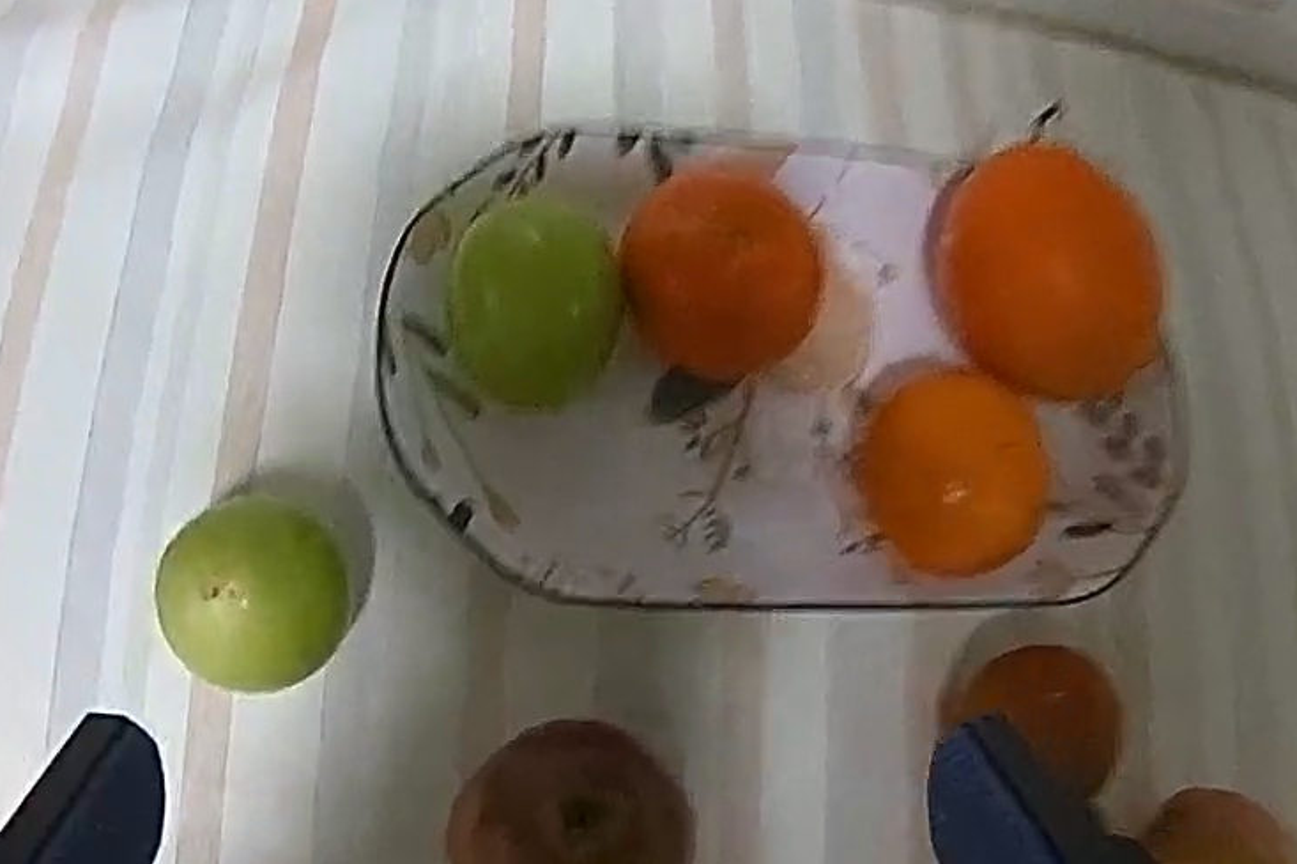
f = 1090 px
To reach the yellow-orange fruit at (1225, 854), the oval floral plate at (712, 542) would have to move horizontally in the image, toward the right.
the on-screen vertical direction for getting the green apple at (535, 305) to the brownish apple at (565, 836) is down
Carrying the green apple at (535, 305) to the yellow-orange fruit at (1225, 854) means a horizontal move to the right in the frame.
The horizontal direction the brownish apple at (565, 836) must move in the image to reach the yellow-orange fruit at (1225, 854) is right.
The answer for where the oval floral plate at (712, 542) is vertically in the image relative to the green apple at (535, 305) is down.
